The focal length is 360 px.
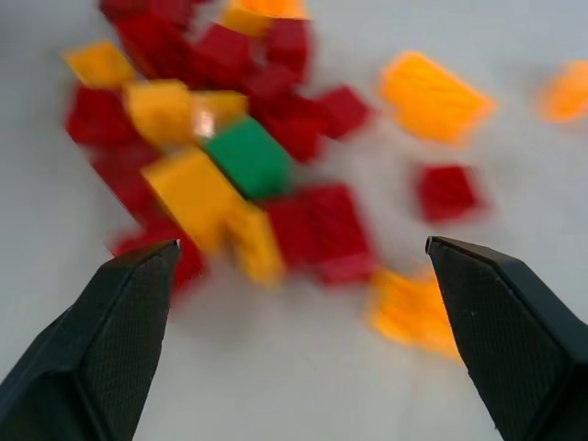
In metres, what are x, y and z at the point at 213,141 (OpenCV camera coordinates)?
(-0.039, -0.041, 0.189)

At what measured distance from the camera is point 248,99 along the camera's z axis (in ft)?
0.701

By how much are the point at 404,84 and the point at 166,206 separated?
0.154 metres

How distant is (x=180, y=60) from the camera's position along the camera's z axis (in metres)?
0.231

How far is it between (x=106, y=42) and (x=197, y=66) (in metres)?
0.071

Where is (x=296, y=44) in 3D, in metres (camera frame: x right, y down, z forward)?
(0.005, -0.110, 0.226)

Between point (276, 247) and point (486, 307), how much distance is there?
0.337ft

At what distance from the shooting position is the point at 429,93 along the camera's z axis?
21.4cm

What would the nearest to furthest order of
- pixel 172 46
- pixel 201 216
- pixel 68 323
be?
1. pixel 68 323
2. pixel 201 216
3. pixel 172 46

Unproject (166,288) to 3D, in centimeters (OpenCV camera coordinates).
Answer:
(-3.1, 1.8, 9.3)

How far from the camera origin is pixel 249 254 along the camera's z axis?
0.557 feet

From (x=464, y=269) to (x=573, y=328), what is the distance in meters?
0.026

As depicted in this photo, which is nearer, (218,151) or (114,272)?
(114,272)

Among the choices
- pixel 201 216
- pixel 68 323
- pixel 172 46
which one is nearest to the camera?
pixel 68 323

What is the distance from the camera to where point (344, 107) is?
22.3cm

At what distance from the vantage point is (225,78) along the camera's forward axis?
215mm

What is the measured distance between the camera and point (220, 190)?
177 mm

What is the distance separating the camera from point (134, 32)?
229 millimetres

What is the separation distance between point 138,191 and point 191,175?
0.104ft

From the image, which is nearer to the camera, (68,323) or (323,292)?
(68,323)

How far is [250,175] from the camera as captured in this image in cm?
18.1

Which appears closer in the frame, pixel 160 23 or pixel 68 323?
pixel 68 323

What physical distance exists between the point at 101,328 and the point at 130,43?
0.729ft
